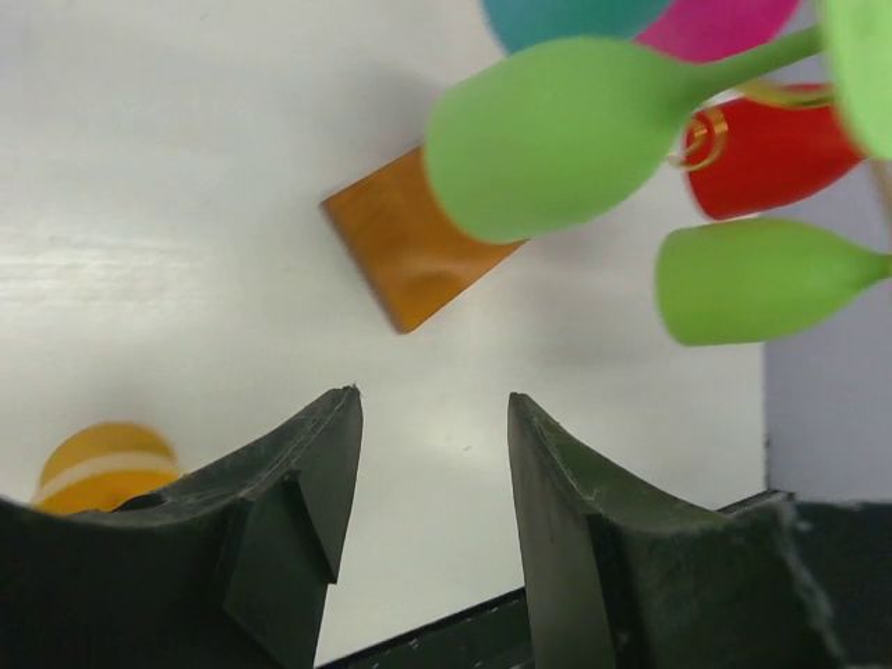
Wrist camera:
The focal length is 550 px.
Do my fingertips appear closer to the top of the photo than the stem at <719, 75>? No
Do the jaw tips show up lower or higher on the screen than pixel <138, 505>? Higher
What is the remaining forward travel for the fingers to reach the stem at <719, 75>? Roughly 94 millimetres
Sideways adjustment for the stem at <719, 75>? Right by 89 millimetres
